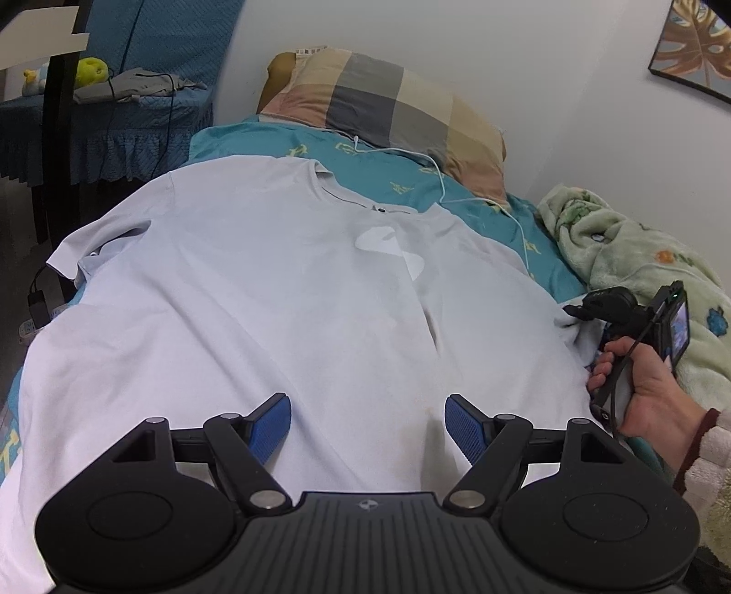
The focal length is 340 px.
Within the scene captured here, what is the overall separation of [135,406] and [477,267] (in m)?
0.36

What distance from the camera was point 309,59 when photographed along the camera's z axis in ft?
2.56

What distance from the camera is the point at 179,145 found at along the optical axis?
67.8 centimetres

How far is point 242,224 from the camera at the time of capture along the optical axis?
0.962ft

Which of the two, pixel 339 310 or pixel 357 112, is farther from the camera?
pixel 357 112

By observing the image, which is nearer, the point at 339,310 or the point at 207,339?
the point at 207,339

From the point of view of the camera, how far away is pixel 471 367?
0.26 metres

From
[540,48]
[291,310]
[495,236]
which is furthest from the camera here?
[540,48]

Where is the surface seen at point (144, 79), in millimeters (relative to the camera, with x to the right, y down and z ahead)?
(-579, -619, 572)

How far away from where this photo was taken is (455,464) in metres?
0.17

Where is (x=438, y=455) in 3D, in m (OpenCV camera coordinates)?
(0.038, 0.073, 0.171)

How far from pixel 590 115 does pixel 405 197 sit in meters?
1.14

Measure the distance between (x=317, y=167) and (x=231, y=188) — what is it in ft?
0.49

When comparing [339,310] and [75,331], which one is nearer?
[75,331]

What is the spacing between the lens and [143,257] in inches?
8.21

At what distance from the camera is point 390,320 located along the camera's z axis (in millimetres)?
243

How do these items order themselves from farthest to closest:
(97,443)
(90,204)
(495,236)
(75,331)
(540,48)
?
(540,48) > (90,204) > (495,236) > (75,331) > (97,443)

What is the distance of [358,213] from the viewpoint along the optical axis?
15.31 inches

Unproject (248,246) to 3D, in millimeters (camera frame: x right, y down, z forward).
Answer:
(-99, -59, 266)

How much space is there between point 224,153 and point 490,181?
0.74 metres

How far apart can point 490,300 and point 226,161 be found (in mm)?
357

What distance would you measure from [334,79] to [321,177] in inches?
21.28

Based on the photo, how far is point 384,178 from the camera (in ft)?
1.93
